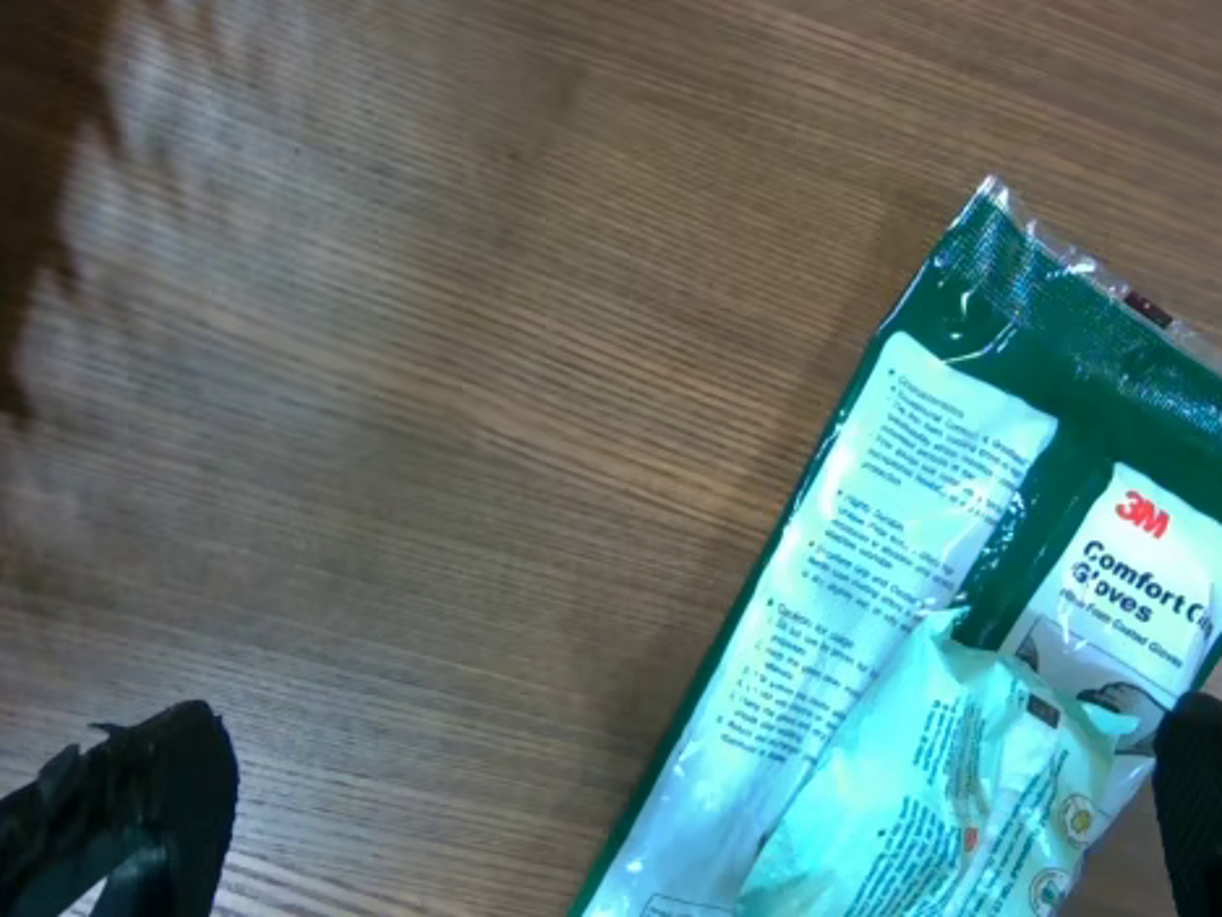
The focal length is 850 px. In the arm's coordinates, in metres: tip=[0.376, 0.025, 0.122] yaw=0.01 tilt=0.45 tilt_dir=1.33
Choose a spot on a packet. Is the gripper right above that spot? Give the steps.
Packet: at (1027, 604)
Spot straight below the gripper: (649, 561)
Gap right in the picture: about 0.102 m
Gap up in the picture: about -0.011 m
Picture right, in the arm's axes = (cos(yaw), sin(yaw)) = (cos(0.01), sin(0.01)) = (1.000, 0.010)
Picture up, in the arm's axes = (-sin(yaw), cos(yaw)) = (-0.010, 1.000)
Move = gap right * picture right + gap up * picture up = 0.102 * (1.000, 0.010) + (-0.011) * (-0.010, 1.000) = (0.102, -0.010) m
Goal = tip + move = (0.376, 0.025) + (0.102, -0.010) = (0.478, 0.015) m
Distance to move = sqrt(0.102^2 + (-0.010)^2) = 0.102 m
Lined up (within 0.02 m)? 0.102 >= 0.02, so no
